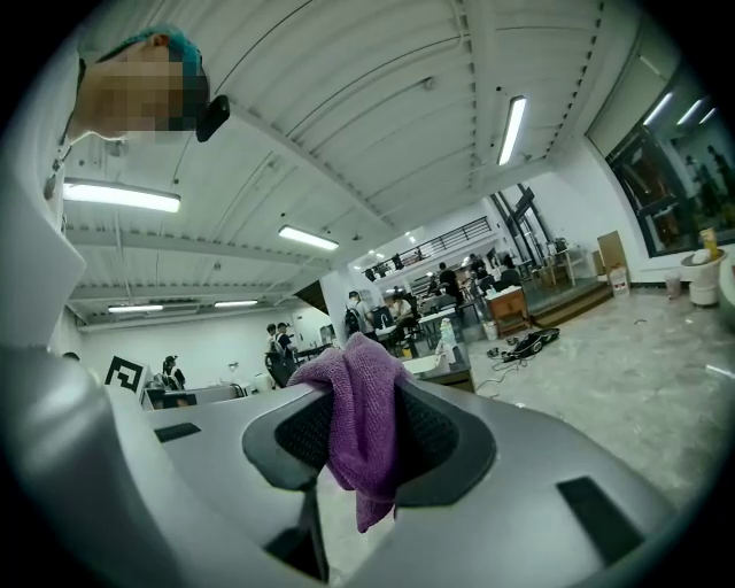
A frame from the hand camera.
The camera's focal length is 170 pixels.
depth of point x=492, y=295
Reply in plain English.
In this image, the depth of point x=492, y=295 is roughly 272 cm.

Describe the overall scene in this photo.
A fisheye view shows a large indoor workspace with white walls, a white ribbed ceiling and a shiny pale floor. In the foreground, a gripper holds a piece of fabric, and a person wearing a teal cap is close by at the upper left. Several people are gathered around desks and equipment in the background.

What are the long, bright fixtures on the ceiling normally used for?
They are normally used to light up the room.

How much distance lies between point x=349, y=149 and the purple cloth at x=358, y=442, point to point? Reply in plain English.
A straight line from point x=349, y=149 to the purple cloth at x=358, y=442 would be 219 cm long.

At what distance from the camera does the purple cloth at x=358, y=442 appear? Reply in plain English.
The photo places the purple cloth at x=358, y=442 at a depth of 8 cm.

How far from the camera would you say point x=237, y=199 is? Reply in plain English.
The depth of point x=237, y=199 is 157 cm.

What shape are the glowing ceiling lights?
They are long, narrow rectangles.

